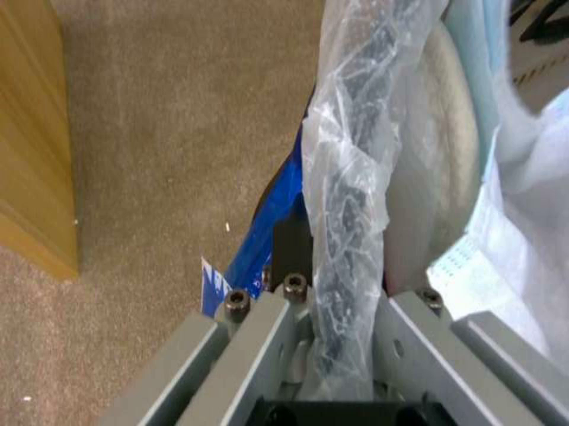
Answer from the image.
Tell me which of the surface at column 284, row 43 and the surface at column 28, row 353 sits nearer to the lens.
The surface at column 28, row 353.
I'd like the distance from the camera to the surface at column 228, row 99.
The surface at column 228, row 99 sits about 0.540 m away.
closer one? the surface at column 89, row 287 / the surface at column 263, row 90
The surface at column 89, row 287 is closest.
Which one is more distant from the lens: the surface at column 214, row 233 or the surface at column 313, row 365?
The surface at column 214, row 233 sits farther back.
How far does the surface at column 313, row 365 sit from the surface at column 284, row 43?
Around 0.599 m, point to point.
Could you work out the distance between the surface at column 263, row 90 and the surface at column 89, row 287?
roughly 0.382 m
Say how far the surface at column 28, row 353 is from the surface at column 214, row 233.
Just about 0.262 m.
